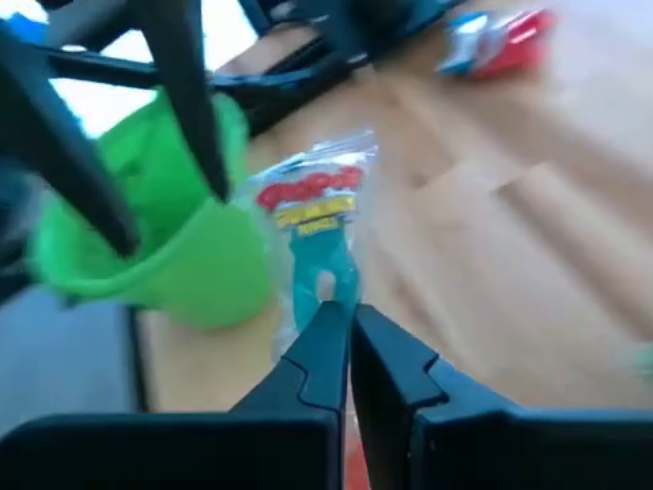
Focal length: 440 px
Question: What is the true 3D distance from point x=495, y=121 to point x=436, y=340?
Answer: 0.194 m

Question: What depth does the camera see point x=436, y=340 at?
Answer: 0.295 m

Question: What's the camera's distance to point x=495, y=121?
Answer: 0.369 m

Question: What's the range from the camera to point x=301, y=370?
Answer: 0.069 m

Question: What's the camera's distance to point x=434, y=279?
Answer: 0.317 m

